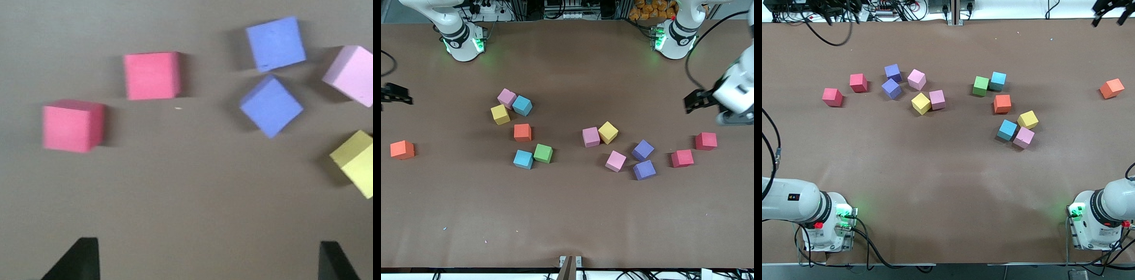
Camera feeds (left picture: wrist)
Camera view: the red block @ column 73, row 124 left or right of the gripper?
Looks like left.
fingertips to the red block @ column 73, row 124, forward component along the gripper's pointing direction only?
The red block @ column 73, row 124 is 34.1cm ahead.
